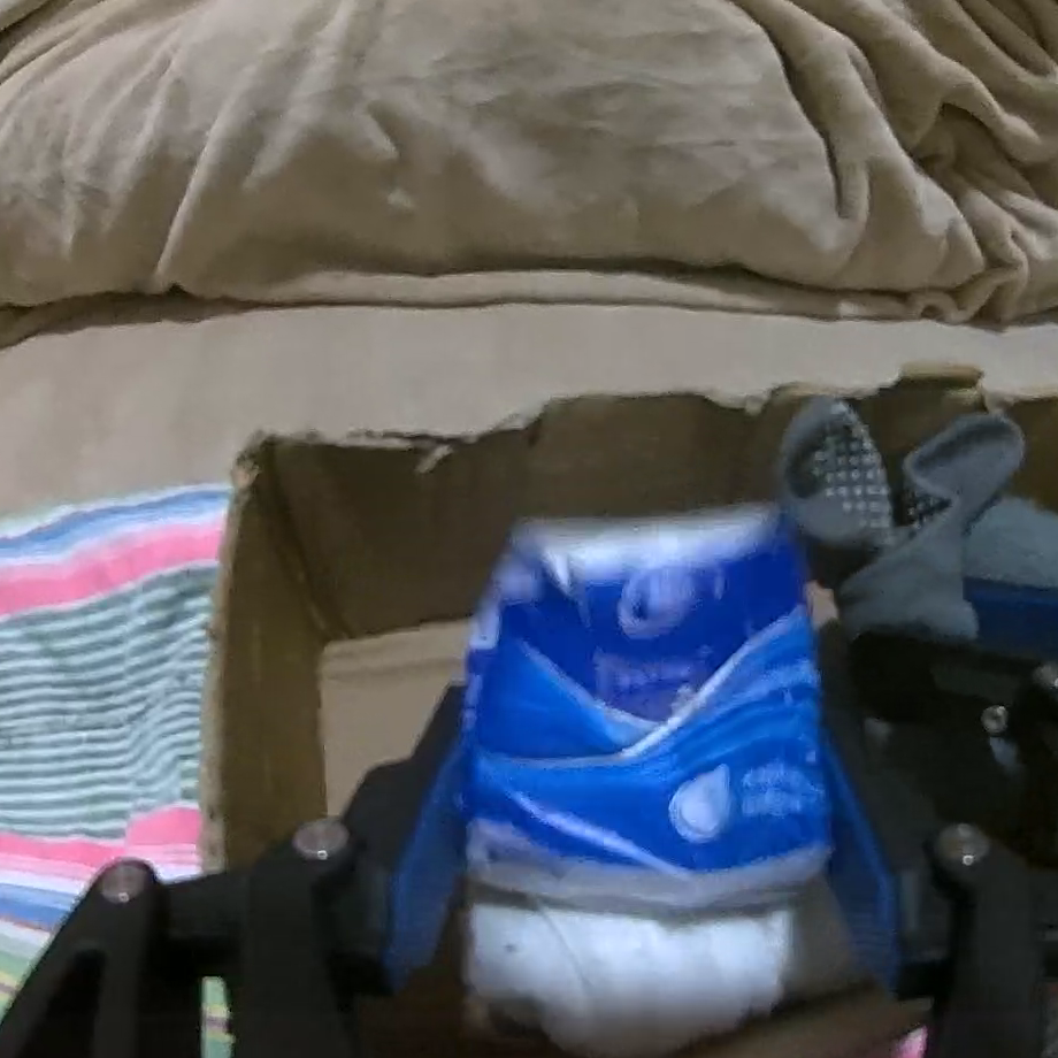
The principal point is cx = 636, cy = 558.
**Question:** Provide the 3D position vector of the blue tissue pack in the camera's frame, axes x right, y down, z forward, in cm.
**Answer:** [0.1, 2.2, 10.9]

